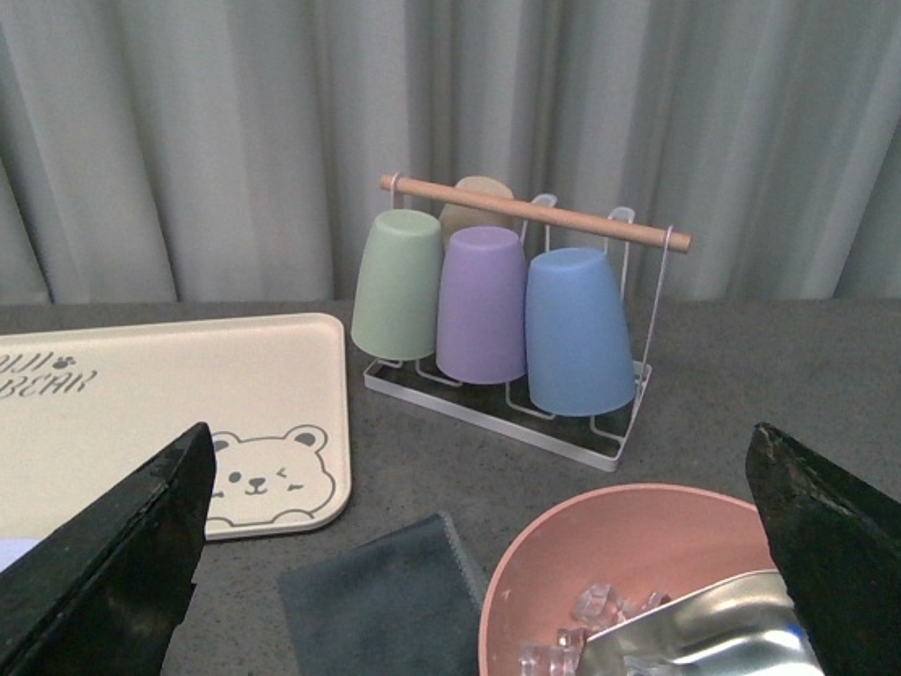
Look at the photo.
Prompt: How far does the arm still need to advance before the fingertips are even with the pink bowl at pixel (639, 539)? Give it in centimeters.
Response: Estimated 16.3 centimeters.

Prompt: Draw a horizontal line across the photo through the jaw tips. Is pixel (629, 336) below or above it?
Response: Pixel (629, 336) appears above the jaw tips in the photo.

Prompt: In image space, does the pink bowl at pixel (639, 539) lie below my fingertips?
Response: Yes.

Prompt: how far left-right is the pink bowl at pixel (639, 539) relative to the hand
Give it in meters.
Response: 0.114 meters to the right.

